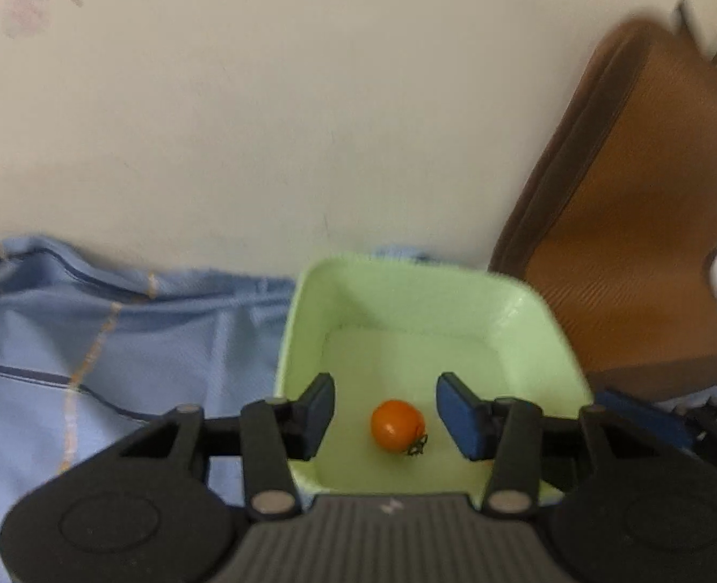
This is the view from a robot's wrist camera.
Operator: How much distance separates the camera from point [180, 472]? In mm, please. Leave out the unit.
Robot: 67
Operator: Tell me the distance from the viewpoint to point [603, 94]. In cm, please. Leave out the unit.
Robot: 18.6
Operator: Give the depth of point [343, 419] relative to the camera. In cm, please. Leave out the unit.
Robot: 22.0
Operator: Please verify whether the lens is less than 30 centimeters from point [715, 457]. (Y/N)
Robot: Y
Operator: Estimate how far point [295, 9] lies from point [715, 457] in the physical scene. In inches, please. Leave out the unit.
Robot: 12.0
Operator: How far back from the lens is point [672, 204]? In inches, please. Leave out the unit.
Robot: 10.2
